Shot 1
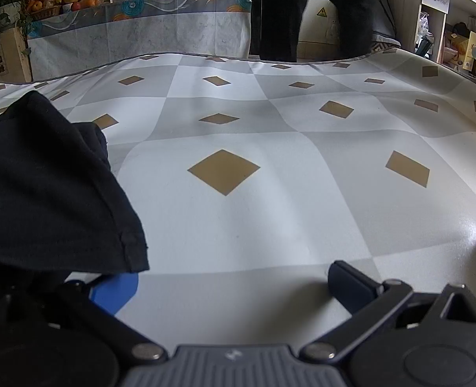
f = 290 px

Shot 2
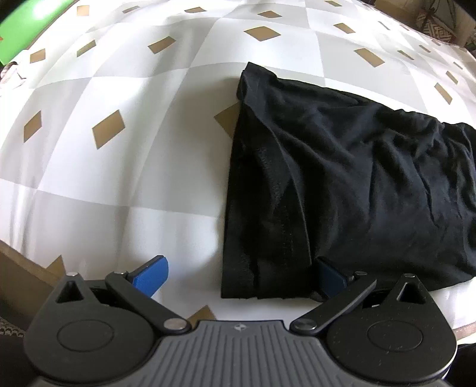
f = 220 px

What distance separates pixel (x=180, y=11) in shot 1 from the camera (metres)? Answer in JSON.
{"estimate_m": 1.257}
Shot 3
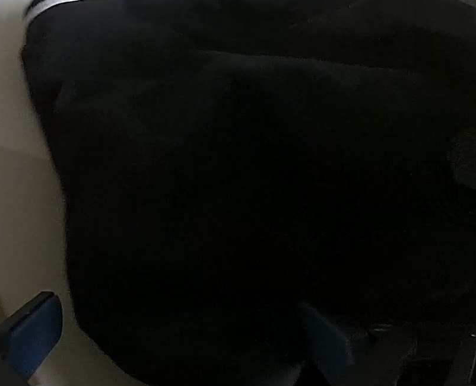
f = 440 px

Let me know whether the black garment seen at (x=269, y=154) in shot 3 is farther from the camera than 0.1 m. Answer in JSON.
{"estimate": true}
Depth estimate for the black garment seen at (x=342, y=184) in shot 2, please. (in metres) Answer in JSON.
{"estimate_m": 0.163}
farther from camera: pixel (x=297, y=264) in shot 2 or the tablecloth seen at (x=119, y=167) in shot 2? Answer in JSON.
{"estimate": "tablecloth seen at (x=119, y=167) in shot 2"}
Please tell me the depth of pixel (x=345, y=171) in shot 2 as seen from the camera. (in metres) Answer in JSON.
{"estimate_m": 0.168}
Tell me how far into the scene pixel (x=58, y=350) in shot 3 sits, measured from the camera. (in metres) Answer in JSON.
{"estimate_m": 0.157}
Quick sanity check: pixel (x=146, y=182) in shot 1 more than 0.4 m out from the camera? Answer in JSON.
{"estimate": false}
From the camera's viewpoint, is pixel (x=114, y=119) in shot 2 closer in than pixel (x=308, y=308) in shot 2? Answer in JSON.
{"estimate": false}
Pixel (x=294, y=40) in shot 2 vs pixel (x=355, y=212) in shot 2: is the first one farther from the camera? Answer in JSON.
{"estimate": true}
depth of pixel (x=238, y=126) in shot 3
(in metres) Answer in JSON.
{"estimate_m": 0.139}
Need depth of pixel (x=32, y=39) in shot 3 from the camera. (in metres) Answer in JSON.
{"estimate_m": 0.185}
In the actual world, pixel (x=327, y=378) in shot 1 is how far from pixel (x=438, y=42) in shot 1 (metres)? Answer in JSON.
{"estimate_m": 2.143}
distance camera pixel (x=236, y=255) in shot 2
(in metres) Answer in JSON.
{"estimate_m": 0.149}
